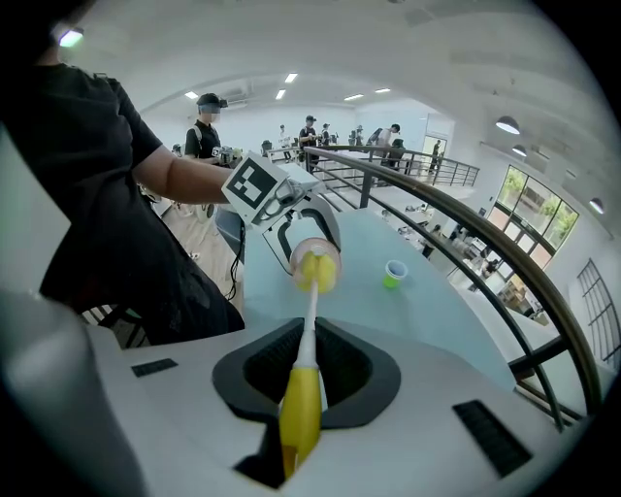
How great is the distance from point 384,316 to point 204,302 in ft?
1.65

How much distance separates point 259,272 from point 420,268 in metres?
0.70

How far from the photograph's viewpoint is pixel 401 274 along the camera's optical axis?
0.46 meters

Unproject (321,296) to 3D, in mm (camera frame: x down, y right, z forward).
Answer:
(173, 46, 494)

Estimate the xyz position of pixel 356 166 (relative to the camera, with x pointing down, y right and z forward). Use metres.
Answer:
(-0.667, 0.398, 1.093)

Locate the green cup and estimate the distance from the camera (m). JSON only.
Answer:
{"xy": [394, 274], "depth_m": 0.481}

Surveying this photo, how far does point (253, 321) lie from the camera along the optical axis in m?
0.43

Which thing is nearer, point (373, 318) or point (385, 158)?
point (373, 318)

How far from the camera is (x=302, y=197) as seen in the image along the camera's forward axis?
0.704 feet

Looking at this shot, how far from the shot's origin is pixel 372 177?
1.04m

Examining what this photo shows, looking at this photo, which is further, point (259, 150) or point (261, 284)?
point (259, 150)

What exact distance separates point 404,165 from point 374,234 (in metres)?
3.60

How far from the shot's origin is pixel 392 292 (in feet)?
1.59

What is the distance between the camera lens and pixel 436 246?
632 mm

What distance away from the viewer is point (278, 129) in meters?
4.70

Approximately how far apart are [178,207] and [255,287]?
473.3cm

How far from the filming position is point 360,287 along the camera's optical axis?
0.51 metres
